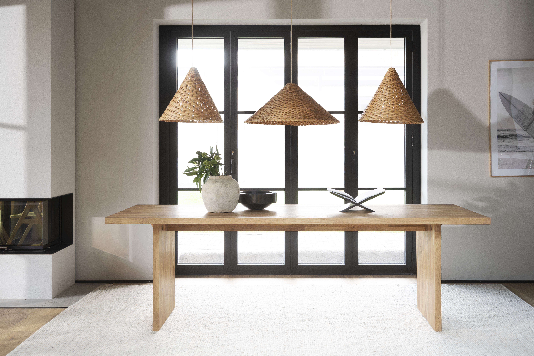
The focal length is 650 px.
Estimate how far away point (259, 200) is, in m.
4.576
